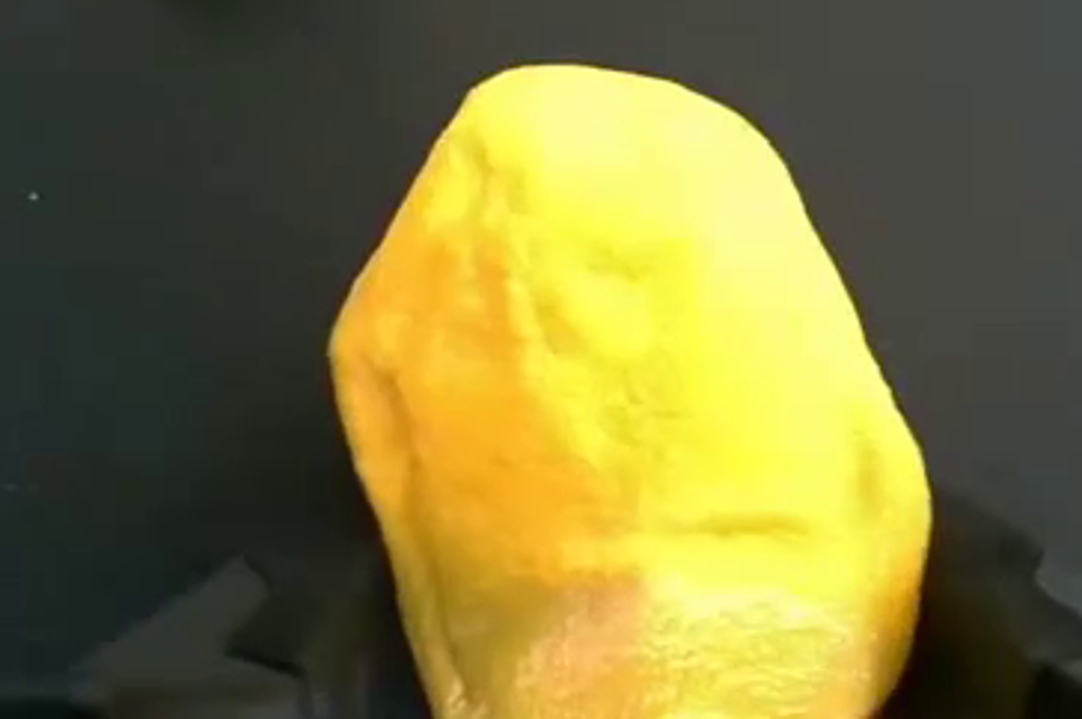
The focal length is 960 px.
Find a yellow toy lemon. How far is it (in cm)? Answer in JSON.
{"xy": [637, 453], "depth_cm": 7.9}
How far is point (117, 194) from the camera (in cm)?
11.9
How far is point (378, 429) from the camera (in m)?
0.09
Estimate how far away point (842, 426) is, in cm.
8.3
